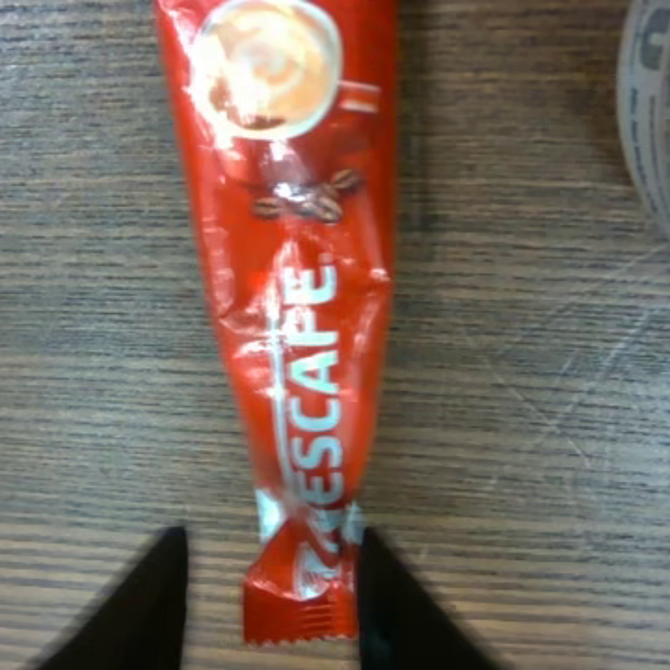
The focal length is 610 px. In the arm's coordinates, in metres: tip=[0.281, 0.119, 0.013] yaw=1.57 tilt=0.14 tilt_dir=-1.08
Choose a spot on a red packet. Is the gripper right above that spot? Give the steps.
Red packet: pixel (280, 64)
Spot straight below the gripper: (270, 555)
Error right in the image: about 0.000 m
Error up in the image: about 0.070 m
Image right, in the arm's axes = (cos(yaw), sin(yaw)) = (cos(1.57), sin(1.57)) = (0.001, 1.000)
Image up, in the arm's axes = (-sin(yaw), cos(yaw)) = (-1.000, 0.001)
Move = error right * image right + error up * image up = 0.000 * (0.001, 1.000) + 0.070 * (-1.000, 0.001) = (-0.070, 0.000) m
Goal = tip + move = (0.281, 0.119) + (-0.070, 0.000) = (0.211, 0.119) m
Length of the move = sqrt((-0.070)^2 + 0.000^2) = 0.070 m
Lined up (within 0.02 m)? 0.070 >= 0.02, so no
